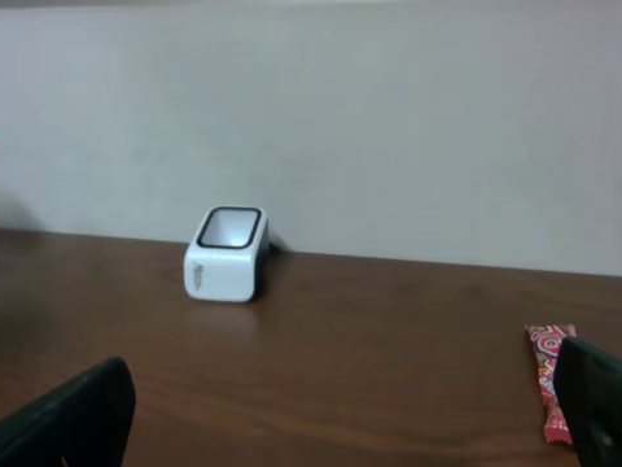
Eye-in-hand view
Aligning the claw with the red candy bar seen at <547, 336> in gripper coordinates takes 8 inches to the right and 8 inches down.
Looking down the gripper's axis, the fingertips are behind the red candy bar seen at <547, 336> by 11 inches.
